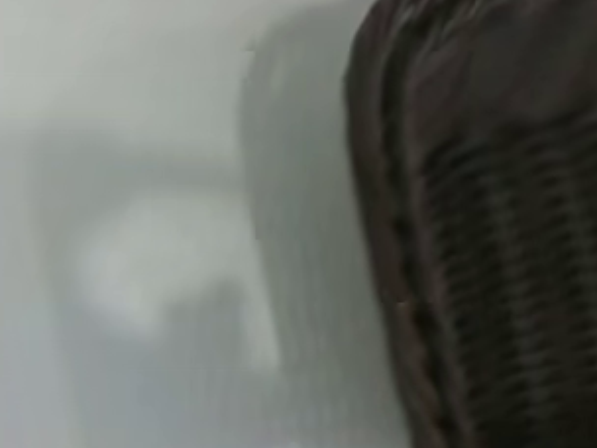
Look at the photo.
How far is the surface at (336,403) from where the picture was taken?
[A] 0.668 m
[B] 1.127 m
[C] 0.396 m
[C] 0.396 m

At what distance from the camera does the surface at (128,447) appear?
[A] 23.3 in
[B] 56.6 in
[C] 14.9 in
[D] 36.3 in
[C] 14.9 in

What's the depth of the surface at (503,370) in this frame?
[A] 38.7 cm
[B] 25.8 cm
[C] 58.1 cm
[A] 38.7 cm

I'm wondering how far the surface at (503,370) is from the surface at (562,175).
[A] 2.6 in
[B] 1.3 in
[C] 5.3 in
[A] 2.6 in

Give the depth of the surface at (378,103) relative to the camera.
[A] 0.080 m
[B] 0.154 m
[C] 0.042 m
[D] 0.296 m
[D] 0.296 m

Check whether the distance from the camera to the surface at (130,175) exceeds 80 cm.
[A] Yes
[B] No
[B] No

